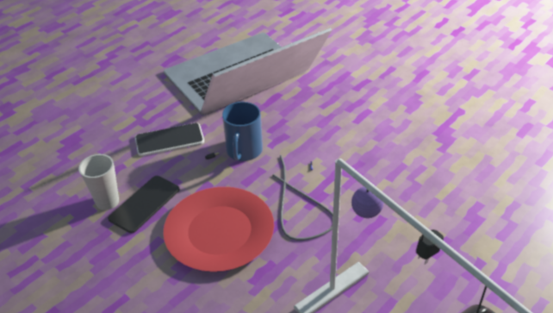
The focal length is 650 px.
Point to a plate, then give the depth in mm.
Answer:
(219, 228), 1326 mm

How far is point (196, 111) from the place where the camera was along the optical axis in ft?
5.285

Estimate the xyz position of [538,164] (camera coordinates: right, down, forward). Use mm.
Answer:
(590, 17, 1440)

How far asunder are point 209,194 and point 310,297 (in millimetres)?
338

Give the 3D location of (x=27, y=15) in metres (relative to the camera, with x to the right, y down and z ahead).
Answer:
(-0.745, -0.419, 1.962)

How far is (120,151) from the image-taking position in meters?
1.513

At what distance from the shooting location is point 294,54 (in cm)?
155.0

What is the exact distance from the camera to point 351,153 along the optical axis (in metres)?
1.483

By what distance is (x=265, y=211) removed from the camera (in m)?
1.344

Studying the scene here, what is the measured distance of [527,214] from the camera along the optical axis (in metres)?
1.334

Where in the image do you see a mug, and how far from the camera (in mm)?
(243, 136), 1425 mm

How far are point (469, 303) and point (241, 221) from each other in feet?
1.565

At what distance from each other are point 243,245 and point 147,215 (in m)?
0.219

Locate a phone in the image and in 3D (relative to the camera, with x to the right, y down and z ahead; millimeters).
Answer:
[169,139], at (-252, -40, 1526)

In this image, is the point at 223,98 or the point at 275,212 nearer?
the point at 275,212

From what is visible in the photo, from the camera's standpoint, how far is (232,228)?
132.5 cm

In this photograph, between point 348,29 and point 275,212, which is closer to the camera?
point 275,212

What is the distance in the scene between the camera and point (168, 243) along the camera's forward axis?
128.9 cm

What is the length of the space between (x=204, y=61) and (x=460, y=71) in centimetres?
68.0
